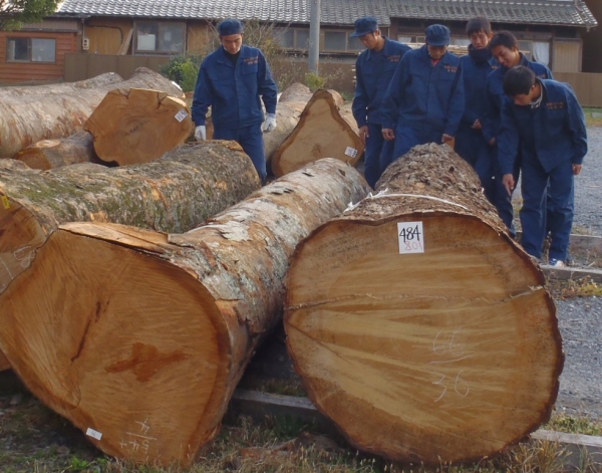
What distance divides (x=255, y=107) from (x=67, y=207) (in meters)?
3.81

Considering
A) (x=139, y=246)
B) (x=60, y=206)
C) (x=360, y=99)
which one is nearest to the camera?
(x=139, y=246)

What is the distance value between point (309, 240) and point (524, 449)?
1225 mm

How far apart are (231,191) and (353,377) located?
97.8 inches

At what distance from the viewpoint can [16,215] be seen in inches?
140

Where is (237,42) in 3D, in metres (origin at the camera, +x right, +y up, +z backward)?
(-0.56, 1.71, -7.14)

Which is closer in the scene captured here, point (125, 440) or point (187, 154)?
point (125, 440)

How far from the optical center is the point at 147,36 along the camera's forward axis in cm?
2838

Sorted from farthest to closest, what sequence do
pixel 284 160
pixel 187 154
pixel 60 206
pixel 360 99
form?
pixel 284 160 → pixel 360 99 → pixel 187 154 → pixel 60 206

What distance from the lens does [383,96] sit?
7.30 meters

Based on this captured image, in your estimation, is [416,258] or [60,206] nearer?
[416,258]

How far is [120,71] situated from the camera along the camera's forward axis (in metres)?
25.4

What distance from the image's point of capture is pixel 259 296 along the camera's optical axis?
12.1 ft

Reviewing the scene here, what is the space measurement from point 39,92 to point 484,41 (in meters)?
5.70

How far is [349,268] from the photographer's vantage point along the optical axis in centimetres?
320

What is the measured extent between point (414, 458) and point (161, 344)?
111cm

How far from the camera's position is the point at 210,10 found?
28.1 m

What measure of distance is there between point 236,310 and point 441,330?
840 mm

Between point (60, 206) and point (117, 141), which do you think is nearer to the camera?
point (60, 206)

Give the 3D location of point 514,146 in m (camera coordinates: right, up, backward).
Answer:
(1.61, 0.68, -6.14)

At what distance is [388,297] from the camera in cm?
320

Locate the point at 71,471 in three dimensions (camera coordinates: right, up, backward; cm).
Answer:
(-93, -95, -327)

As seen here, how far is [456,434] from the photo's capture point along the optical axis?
3.22m
